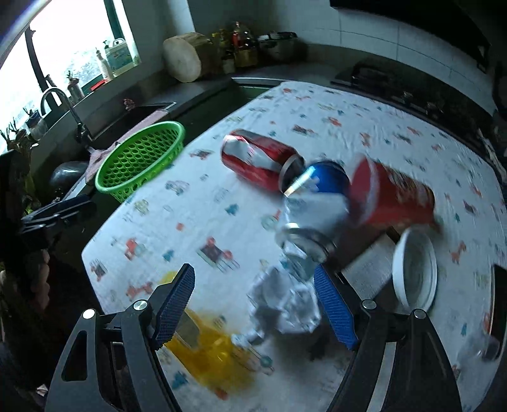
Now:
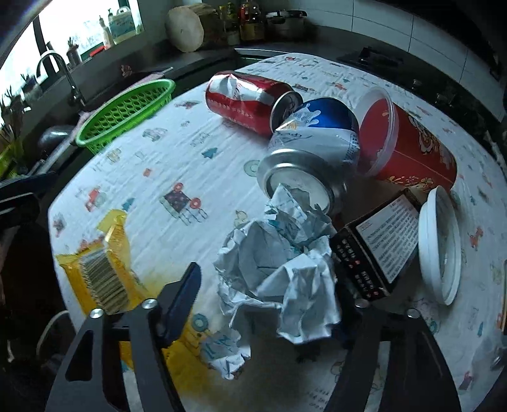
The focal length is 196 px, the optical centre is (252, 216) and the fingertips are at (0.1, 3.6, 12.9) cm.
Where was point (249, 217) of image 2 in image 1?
[269, 263]
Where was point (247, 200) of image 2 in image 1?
[267, 251]
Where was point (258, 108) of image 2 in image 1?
[268, 174]
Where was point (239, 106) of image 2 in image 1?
[252, 170]
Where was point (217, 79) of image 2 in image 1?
[230, 140]
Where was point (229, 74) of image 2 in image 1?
[240, 136]
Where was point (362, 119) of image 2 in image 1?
[351, 177]
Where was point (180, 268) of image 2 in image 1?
[224, 305]
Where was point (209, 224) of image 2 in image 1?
[241, 272]
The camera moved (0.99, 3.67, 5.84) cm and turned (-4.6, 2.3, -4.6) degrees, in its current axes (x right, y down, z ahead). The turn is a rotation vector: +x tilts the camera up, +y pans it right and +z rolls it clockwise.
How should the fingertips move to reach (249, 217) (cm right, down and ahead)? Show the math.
In image 1: (269, 263)
Lens distortion: too large to triangulate
Depth by eye ≈ 15.8 cm
Right of the camera = (x − centre x) × depth ÷ focal length = (249 − 252) × 15.8 ÷ 196 = -0.2 cm
Down from the camera = (y − centre y) × depth ÷ focal length = (217 − 216) × 15.8 ÷ 196 = 0.1 cm
Offset = (right, down, depth) − fingertips = (-0.2, 0.1, 15.8) − (0.1, 3.6, 12.9) = (-0.3, -3.5, 2.9) cm
Would the fingertips close on that exact spot? no
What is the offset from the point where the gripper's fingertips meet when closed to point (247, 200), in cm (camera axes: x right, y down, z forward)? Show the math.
In image 1: (267, 251)
Lens distortion: small
Corrected for the turn = (267, 251) rotated by (4.6, -2.3, 4.6) degrees = (257, 236)
Parallax in y = 236 − 200 = 36 px
Pixels from centre = 236 − 216 = 20 px
Depth = (focal length × move down − pixels from centre × move ahead) ÷ parallax = (196 × 3.67 − 20 × 5.84) ÷ 36 = (719.32 − 116.8) ÷ 36 = 602.52 ÷ 36 = 16.7 cm
Right of the camera = (x − centre x) × depth ÷ focal length = (247 − 252) × 16.7 ÷ 196 = -0.4 cm
Down from the camera = (y − centre y) × depth ÷ focal length = (200 − 216) × 16.7 ÷ 196 = -1.4 cm
Offset = (right, down, depth) − fingertips = (-0.4, -1.4, 16.7) − (0.1, 3.6, 12.9) = (-0.5, -5.0, 3.8) cm
Would the fingertips close on that exact spot? no
